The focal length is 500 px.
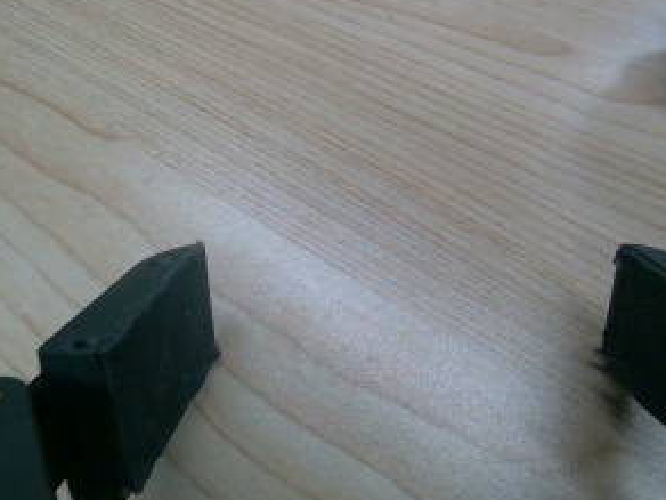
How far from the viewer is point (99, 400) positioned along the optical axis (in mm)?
62

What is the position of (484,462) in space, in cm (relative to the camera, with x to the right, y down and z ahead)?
(2.8, 3.9, 8.9)

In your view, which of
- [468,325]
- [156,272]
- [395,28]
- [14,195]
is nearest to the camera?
[156,272]

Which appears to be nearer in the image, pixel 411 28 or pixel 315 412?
pixel 315 412

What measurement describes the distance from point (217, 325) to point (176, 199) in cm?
3.4

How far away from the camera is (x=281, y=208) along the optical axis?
0.118 m

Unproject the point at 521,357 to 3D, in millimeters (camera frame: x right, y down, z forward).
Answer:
(38, 22, 97)

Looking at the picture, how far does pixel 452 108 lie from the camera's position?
0.129m

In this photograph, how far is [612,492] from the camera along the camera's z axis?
85 millimetres

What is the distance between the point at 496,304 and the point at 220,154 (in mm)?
76

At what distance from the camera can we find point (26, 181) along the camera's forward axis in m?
0.126

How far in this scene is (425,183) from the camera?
11.8cm

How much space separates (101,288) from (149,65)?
0.225 ft

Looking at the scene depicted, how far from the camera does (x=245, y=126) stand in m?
0.130

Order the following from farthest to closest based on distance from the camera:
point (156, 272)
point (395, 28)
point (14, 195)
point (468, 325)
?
point (395, 28)
point (14, 195)
point (468, 325)
point (156, 272)

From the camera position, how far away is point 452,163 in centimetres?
12.1

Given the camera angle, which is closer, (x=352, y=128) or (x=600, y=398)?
(x=600, y=398)

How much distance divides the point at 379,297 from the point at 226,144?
0.057 m

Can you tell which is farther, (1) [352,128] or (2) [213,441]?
(1) [352,128]

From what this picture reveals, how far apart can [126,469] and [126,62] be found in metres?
0.118

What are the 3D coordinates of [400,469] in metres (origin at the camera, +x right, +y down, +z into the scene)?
(0.012, 0.040, 0.089)

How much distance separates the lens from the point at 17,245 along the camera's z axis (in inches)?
4.63
